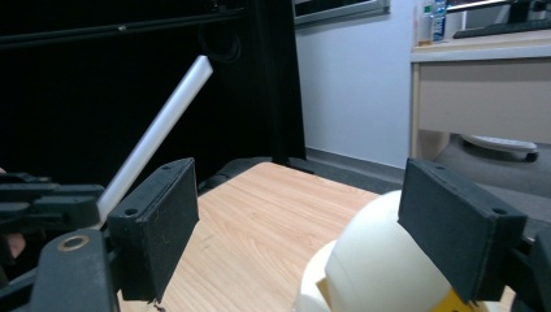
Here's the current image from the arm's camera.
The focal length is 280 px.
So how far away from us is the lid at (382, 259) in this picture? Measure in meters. I'd estimate 0.149 m.
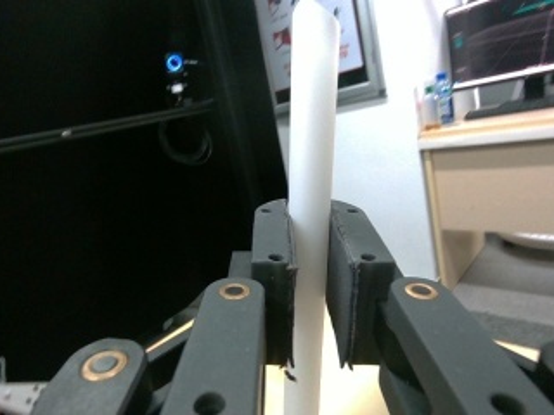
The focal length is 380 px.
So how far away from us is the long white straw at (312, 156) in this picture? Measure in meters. I'd estimate 0.095 m.
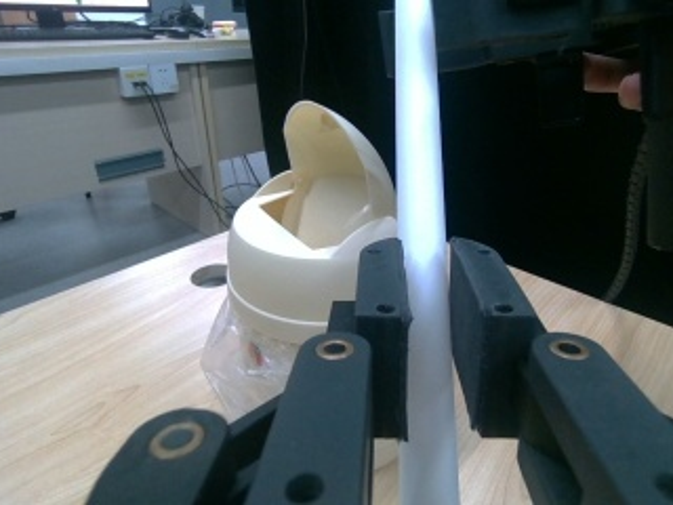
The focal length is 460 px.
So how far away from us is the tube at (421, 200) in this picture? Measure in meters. I'd estimate 0.097 m.
